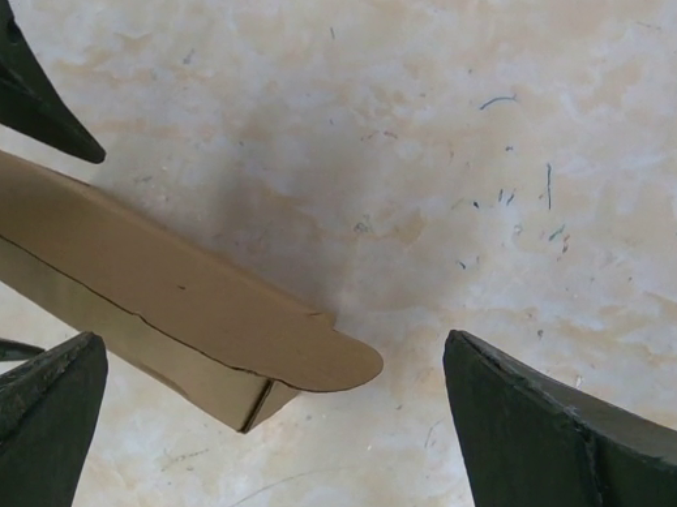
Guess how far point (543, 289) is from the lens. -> 30.9 centimetres
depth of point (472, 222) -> 31.7 centimetres
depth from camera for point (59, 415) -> 11.0 centimetres
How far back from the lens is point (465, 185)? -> 32.0 centimetres
